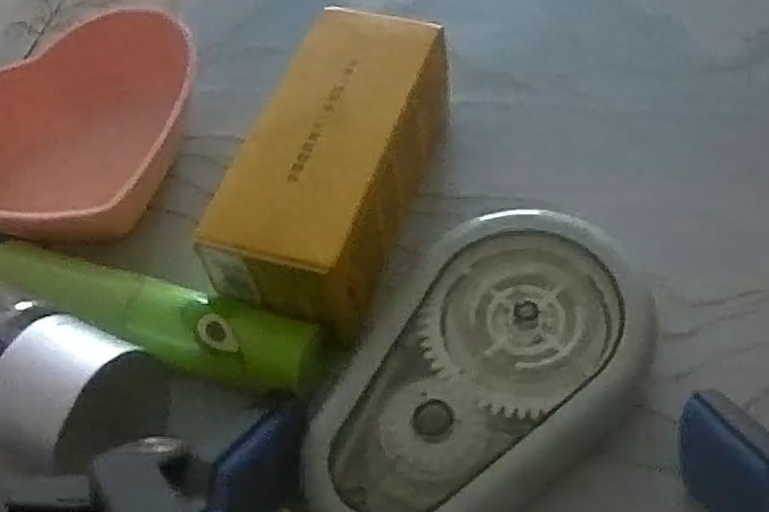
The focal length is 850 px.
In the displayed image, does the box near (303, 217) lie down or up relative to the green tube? up
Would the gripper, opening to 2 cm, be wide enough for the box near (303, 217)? no
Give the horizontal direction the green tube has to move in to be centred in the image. right
